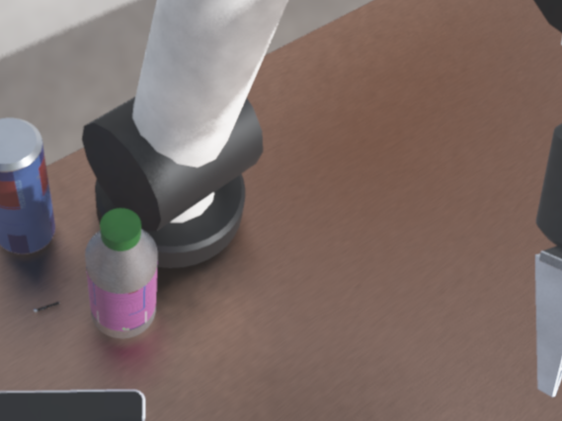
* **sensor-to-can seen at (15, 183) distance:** 0.658 meters
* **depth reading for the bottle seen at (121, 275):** 0.636 meters
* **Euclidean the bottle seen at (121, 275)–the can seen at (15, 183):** 0.115 meters
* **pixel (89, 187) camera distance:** 0.799 meters
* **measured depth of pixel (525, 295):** 0.801 meters
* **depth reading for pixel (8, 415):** 0.661 meters
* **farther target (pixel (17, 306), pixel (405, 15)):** pixel (405, 15)
